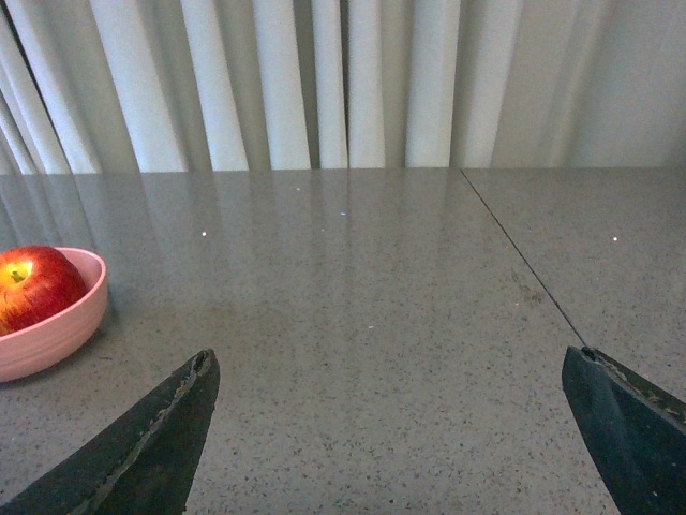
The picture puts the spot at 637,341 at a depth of 342 mm.
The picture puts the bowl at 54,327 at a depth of 286 mm.
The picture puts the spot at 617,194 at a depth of 613 mm.
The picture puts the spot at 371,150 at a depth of 724 mm.
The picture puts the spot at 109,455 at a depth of 66 mm.
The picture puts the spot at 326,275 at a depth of 435 mm.
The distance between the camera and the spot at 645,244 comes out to 484 mm.
